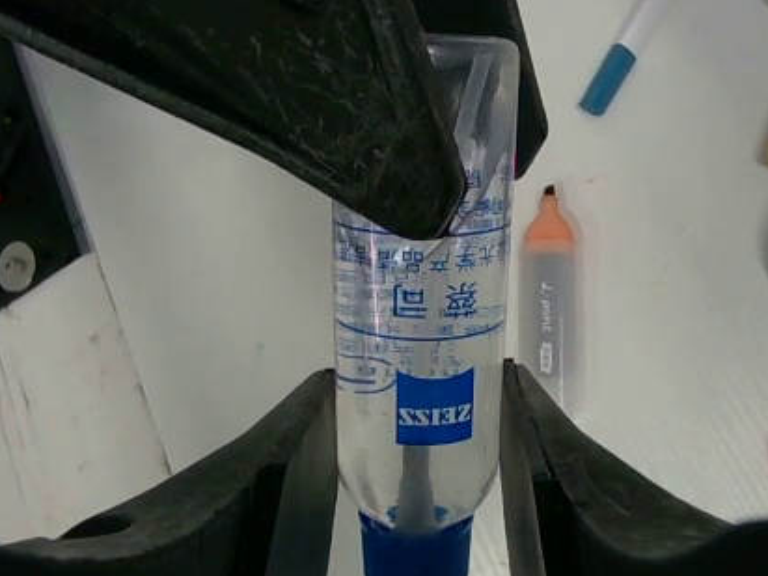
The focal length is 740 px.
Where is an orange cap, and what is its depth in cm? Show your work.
Pixel: (548, 233)
Edges: (549, 185), (549, 252)
Size in pixels = 252 − 185 = 67 px
Actual size ≈ 3.1 cm
Distance from the camera = focal length × actual size ÷ size in pixels = 740 × 3.1 ÷ 67 = 34.2 cm
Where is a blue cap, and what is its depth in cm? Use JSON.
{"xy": [416, 571], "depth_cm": 13.9}
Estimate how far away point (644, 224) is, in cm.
31.5
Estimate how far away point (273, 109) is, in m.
0.112
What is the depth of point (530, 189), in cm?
33.4
